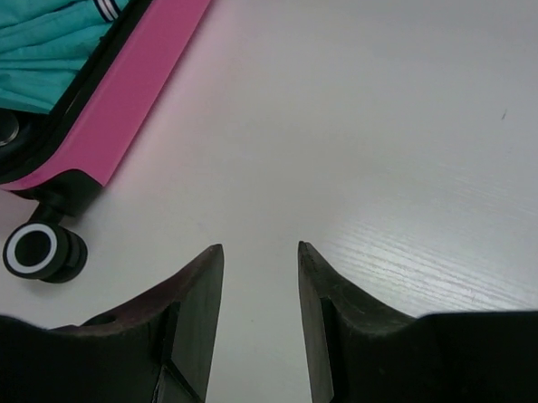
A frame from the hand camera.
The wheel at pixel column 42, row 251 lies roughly 26.8 centimetres from the fingertips.
